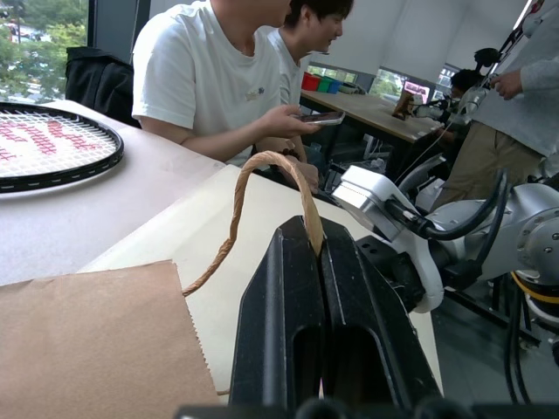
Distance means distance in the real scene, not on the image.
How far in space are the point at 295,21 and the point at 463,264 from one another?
102.4cm

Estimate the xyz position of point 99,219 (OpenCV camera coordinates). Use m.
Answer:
(-0.217, 0.011, 0.410)

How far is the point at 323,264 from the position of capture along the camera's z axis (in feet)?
0.240

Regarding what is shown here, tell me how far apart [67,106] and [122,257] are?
514 mm

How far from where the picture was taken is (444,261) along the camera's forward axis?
25.7cm

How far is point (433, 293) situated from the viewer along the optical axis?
24.7 centimetres

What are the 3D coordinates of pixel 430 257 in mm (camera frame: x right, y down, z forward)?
(108, 34, 248)

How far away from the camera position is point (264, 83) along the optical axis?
89.7cm

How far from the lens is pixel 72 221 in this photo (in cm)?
39.1

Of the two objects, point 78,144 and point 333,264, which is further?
point 78,144

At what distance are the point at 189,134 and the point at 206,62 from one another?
16.5 cm

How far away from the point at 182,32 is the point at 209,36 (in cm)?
5.9

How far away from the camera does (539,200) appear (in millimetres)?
254

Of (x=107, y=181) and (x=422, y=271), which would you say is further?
(x=107, y=181)

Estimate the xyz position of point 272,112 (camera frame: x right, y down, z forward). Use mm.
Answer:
(-18, -227, 797)

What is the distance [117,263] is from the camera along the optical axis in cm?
36.0

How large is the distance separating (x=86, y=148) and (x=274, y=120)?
1.312 feet

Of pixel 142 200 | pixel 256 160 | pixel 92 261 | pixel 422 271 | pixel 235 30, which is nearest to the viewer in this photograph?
pixel 256 160

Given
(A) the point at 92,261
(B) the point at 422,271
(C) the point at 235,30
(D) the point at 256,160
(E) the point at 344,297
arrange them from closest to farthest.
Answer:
1. (E) the point at 344,297
2. (D) the point at 256,160
3. (B) the point at 422,271
4. (A) the point at 92,261
5. (C) the point at 235,30

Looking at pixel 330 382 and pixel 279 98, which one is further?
pixel 279 98

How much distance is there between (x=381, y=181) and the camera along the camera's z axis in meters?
0.225

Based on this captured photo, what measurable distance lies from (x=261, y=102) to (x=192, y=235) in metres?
0.567

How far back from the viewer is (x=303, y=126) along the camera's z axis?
0.794 m
